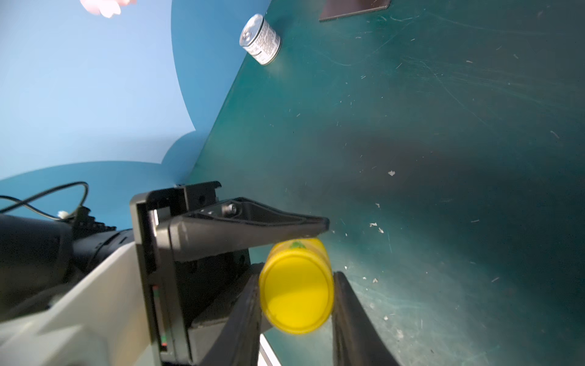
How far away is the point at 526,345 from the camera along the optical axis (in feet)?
0.489

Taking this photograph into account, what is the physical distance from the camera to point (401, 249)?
21.2 centimetres

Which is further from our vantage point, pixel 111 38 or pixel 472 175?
pixel 111 38

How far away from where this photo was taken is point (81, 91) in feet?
1.400

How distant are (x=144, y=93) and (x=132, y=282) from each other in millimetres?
520

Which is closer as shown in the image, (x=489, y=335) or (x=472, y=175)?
(x=489, y=335)

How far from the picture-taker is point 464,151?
203 millimetres

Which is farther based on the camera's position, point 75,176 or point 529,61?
point 75,176

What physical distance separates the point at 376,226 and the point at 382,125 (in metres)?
0.120

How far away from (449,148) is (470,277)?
114 millimetres

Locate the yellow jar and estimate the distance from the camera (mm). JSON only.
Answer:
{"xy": [297, 249], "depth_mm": 85}

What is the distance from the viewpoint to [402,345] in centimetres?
19.0

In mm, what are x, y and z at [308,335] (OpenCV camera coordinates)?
(19, 182, 245)

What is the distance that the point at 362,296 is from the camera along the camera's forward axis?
22.2 centimetres

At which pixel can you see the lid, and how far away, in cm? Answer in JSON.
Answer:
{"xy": [296, 294], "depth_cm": 8.2}

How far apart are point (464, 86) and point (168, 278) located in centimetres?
30.7

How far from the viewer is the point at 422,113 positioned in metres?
0.238

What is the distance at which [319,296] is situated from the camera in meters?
0.081

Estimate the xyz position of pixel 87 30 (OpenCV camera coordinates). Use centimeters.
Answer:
(-40.7, -26.1, 40.4)
